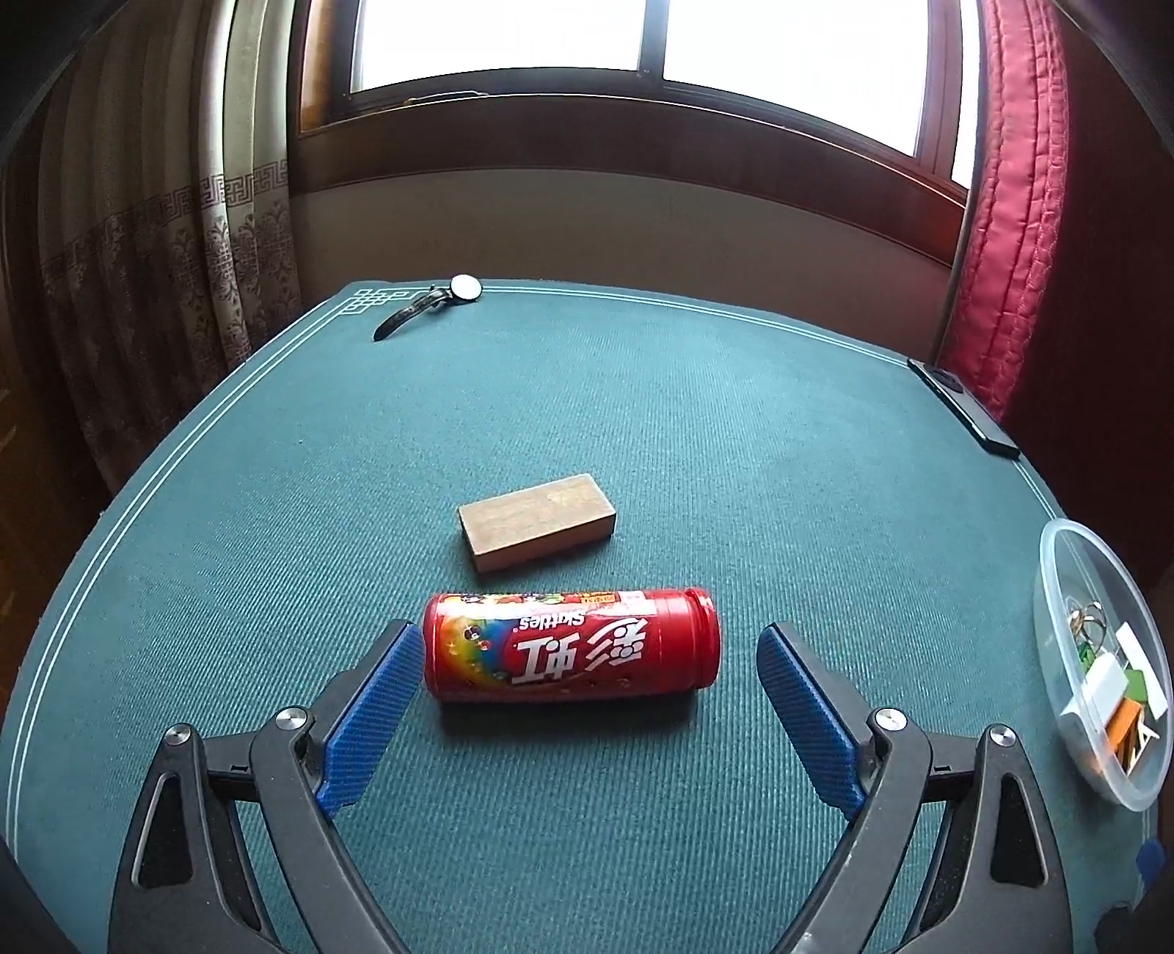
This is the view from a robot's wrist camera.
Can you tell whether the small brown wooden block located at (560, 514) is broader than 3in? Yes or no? no
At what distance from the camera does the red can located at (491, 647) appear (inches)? approx. 4.8in
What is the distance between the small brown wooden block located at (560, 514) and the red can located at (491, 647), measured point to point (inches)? approx. 2.8in
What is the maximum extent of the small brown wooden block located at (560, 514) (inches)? approx. 2.3in
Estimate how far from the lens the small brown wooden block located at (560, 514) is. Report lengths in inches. approx. 7.1in
